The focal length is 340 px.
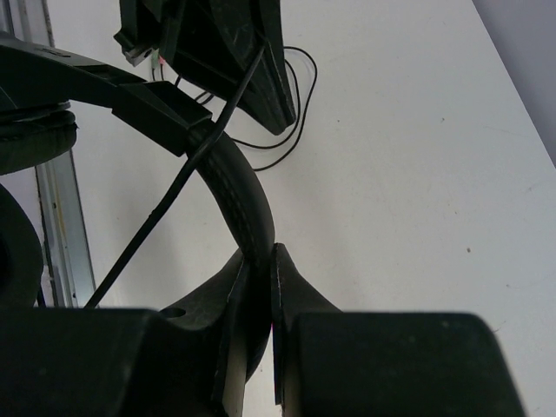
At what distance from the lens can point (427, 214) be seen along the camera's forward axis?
485 mm

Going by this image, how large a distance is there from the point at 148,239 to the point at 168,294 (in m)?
0.071

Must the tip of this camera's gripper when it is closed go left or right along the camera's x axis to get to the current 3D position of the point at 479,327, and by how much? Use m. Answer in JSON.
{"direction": "right", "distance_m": 0.027}

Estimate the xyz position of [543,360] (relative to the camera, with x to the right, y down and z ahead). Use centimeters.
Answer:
(36.0, 19.9, 45.7)

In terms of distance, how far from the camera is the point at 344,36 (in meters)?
0.544

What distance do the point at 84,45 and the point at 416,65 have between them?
500 mm

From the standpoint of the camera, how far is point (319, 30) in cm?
53.8

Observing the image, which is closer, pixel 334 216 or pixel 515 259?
pixel 334 216

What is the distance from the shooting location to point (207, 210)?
0.429 m

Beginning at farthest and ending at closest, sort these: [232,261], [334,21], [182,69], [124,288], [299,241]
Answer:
1. [334,21]
2. [299,241]
3. [124,288]
4. [182,69]
5. [232,261]

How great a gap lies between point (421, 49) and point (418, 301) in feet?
1.351

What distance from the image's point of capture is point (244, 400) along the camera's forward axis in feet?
1.243

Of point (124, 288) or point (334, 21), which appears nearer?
point (124, 288)

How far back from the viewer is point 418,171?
19.72 inches

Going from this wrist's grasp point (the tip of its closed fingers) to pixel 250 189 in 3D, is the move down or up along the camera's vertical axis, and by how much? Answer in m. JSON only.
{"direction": "up", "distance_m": 0.024}

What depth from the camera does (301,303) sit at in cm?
8.8

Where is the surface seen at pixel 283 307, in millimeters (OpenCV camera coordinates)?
(1, 23, 84)

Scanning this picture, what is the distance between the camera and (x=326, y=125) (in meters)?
0.493

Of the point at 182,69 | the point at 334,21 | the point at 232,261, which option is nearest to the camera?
the point at 232,261

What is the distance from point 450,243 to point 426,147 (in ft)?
0.489

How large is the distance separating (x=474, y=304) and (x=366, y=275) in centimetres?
16.1

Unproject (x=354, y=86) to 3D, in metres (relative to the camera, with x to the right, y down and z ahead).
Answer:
(0.116, -0.195, 0.521)

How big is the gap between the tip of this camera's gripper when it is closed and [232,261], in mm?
22

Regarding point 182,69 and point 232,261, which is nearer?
point 232,261

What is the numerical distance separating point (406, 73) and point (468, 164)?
17.6 cm

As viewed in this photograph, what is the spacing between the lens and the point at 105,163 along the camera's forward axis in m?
0.420

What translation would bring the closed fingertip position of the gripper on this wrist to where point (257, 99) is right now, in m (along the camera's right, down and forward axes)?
(-0.006, -0.085, 0.056)
